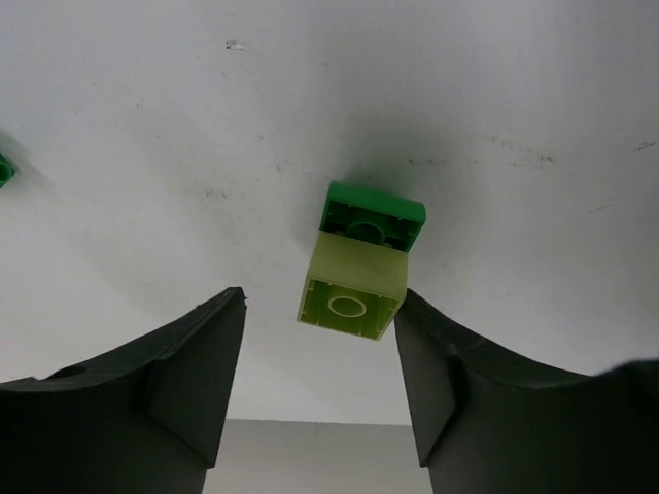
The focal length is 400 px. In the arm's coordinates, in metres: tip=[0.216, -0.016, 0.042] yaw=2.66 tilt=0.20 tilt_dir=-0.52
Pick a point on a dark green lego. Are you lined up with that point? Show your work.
Dark green lego: at (360, 213)
Going straight down, the gripper lands at: (316, 296)
Gap right in the picture ≈ 0.013 m
Gap up in the picture ≈ 0.034 m
Picture right, in the arm's axes = (cos(yaw), sin(yaw)) = (cos(2.66), sin(2.66)) = (-0.886, 0.463)
Picture up, in the arm's axes = (-sin(yaw), cos(yaw)) = (-0.463, -0.886)
Move = gap right · picture right + gap up · picture up = 0.013 · (-0.886, 0.463) + 0.034 · (-0.463, -0.886) = (-0.027, -0.024) m
Target = tip + move = (0.216, -0.016) + (-0.027, -0.024) = (0.189, -0.040) m
Length of the move = √((-0.027)² + (-0.024)²) = 0.036 m
Lined up (within 0.02 m)? 0.036 ≥ 0.02, so no
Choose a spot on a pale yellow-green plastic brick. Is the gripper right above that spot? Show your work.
Pale yellow-green plastic brick: at (355, 283)
Going straight down, the gripper lands at: (316, 296)
Gap right in the picture ≈ 0.015 m
Gap up in the picture ≈ 0.027 m
Picture right, in the arm's axes = (cos(yaw), sin(yaw)) = (cos(2.66), sin(2.66)) = (-0.886, 0.463)
Picture up, in the arm's axes = (-sin(yaw), cos(yaw)) = (-0.463, -0.886)
Move = gap right · picture right + gap up · picture up = 0.015 · (-0.886, 0.463) + 0.027 · (-0.463, -0.886) = (-0.026, -0.017) m
Target = tip + move = (0.216, -0.016) + (-0.026, -0.017) = (0.190, -0.033) m
Length of the move = √((-0.026)² + (-0.017)²) = 0.031 m
Lined up (within 0.02 m)? 0.031 ≥ 0.02, so no
